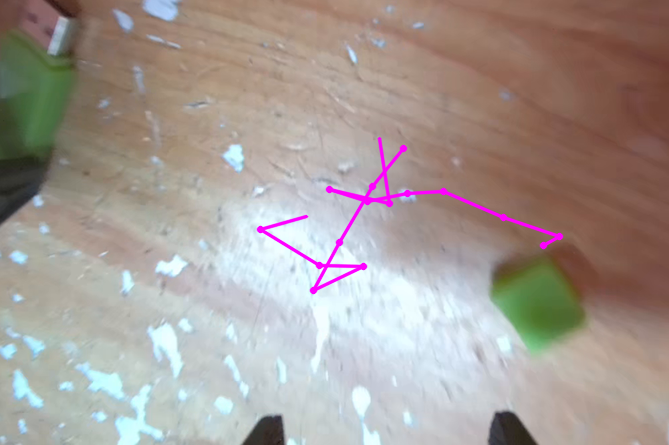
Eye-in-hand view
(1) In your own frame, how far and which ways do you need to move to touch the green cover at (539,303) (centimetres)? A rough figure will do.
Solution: 4 cm to the right, then 1 cm up, then 2 cm forward.
